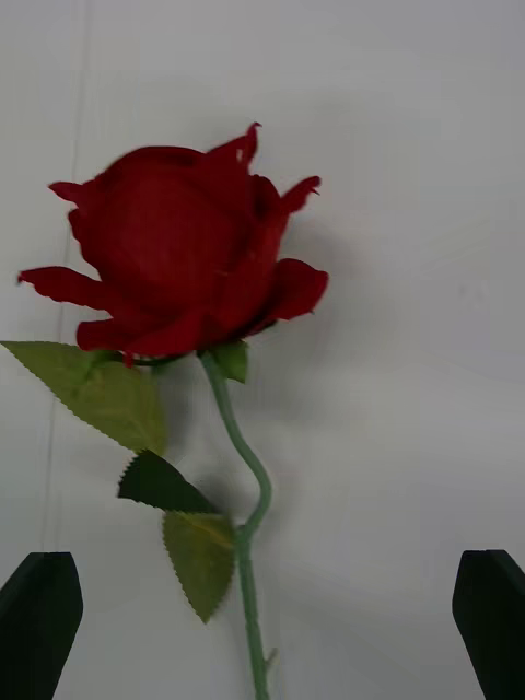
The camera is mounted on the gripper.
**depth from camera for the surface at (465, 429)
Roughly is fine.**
171 mm

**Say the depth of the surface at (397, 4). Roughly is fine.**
157 mm

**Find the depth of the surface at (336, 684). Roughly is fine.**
190 mm

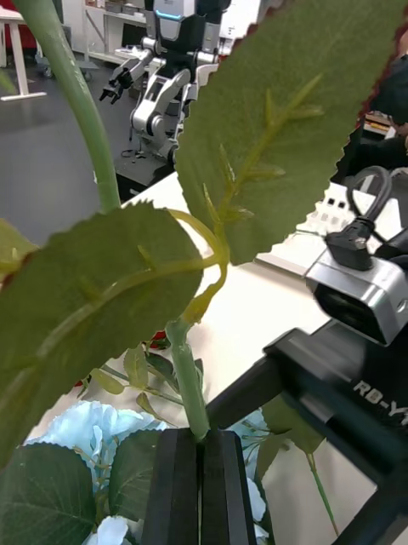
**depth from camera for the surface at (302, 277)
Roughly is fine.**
652 mm

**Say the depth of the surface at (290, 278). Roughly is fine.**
647 mm

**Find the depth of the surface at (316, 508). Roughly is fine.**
343 mm

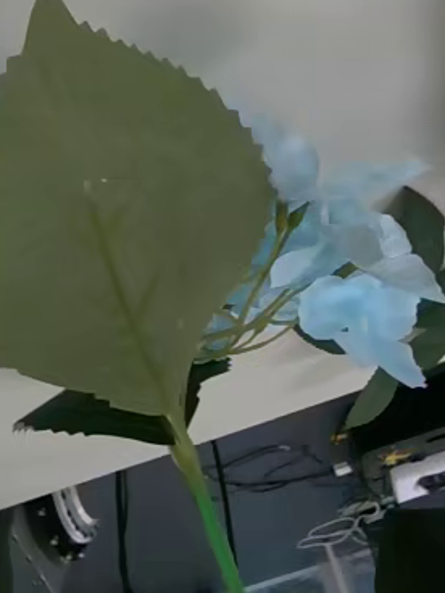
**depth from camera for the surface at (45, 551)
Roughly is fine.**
695 mm

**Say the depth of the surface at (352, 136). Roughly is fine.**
228 mm

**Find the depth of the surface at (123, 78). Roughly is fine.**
120 mm

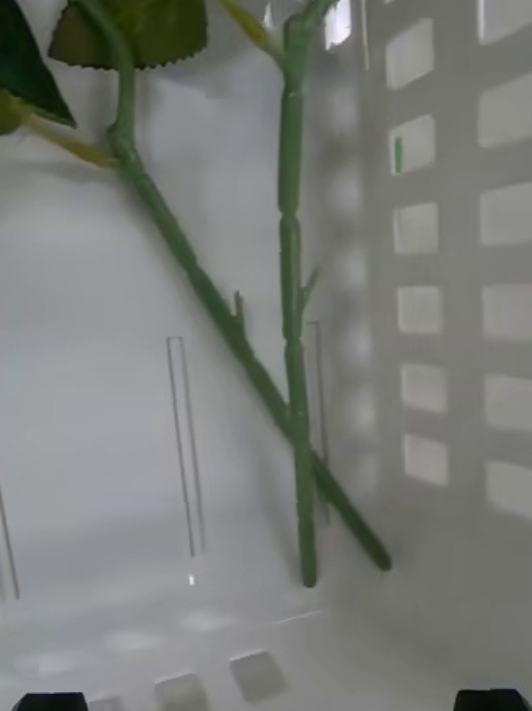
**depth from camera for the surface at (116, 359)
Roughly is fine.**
187 mm

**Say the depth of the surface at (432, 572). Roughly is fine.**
207 mm

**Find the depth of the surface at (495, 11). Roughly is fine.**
161 mm

